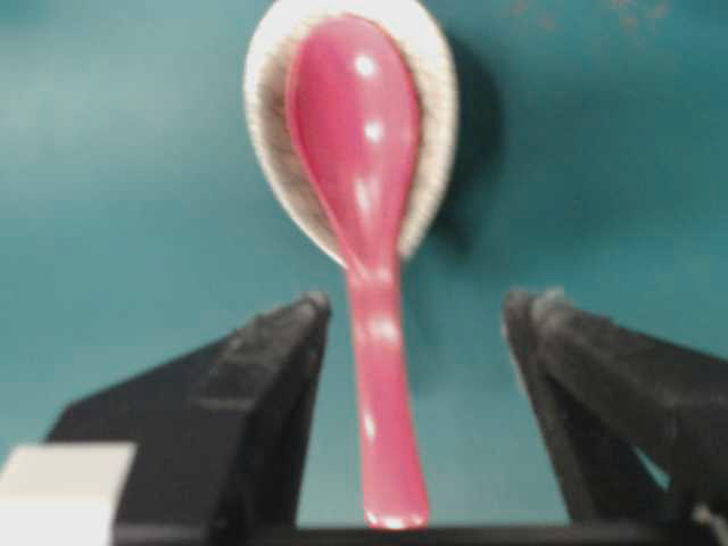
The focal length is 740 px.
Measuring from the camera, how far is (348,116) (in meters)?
0.23

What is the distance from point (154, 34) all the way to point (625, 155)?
0.17 m

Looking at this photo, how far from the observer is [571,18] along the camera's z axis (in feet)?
0.79

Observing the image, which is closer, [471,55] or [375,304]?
[375,304]

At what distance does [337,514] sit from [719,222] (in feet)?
0.52

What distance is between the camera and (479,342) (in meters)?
0.24

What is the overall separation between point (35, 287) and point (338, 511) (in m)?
0.14

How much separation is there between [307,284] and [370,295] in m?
0.04

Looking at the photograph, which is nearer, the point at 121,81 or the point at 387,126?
the point at 387,126

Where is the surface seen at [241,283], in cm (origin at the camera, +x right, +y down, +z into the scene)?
(-4.1, 0.0, 25.7)

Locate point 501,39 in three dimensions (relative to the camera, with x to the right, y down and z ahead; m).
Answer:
(0.047, -0.081, 0.245)

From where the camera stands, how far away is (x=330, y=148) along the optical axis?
0.758 feet

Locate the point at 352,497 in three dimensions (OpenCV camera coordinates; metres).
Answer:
(-0.003, 0.073, 0.251)

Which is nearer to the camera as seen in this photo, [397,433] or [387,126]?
[397,433]

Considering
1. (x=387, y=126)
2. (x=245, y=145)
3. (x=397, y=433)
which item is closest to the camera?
(x=397, y=433)

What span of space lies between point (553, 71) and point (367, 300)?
100 mm

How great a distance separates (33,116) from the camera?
0.881ft

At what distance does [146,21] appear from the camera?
0.26 meters

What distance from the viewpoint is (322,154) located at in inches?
9.11

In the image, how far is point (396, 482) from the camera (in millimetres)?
200

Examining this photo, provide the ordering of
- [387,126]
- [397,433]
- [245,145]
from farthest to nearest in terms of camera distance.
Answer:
[245,145]
[387,126]
[397,433]

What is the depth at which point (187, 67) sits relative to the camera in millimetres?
261

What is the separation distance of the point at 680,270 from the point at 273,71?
144 mm
